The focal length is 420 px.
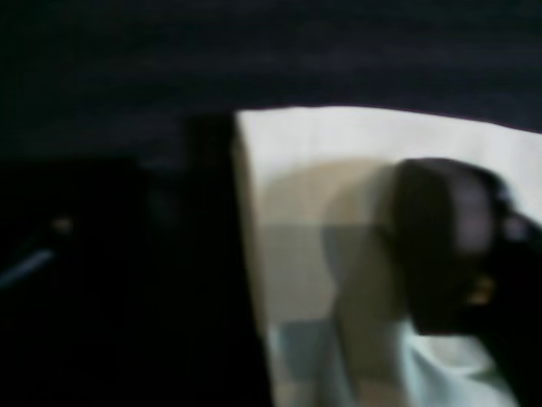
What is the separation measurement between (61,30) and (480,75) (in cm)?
12.2

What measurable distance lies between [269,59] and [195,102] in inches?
0.96

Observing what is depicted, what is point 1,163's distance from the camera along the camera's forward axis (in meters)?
0.114

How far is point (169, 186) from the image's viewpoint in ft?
0.350

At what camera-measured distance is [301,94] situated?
12.2 centimetres

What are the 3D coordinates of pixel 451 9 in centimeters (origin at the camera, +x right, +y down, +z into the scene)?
(5.4, -5.8, 12.5)

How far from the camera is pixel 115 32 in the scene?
0.113 meters

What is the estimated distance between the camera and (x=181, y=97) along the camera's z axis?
0.384 ft

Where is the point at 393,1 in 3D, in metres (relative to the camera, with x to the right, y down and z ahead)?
(0.036, -0.059, 0.122)

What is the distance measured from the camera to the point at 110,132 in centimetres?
11.6

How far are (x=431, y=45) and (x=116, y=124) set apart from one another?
0.313 feet

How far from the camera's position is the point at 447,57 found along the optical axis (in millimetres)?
127

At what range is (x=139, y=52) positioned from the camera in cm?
11.4

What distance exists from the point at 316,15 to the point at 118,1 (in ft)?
0.178

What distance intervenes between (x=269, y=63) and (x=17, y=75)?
0.067 m

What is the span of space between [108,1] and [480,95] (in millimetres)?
113

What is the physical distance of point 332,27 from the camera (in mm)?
121

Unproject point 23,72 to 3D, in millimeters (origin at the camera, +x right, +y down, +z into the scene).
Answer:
(-65, -35, 111)
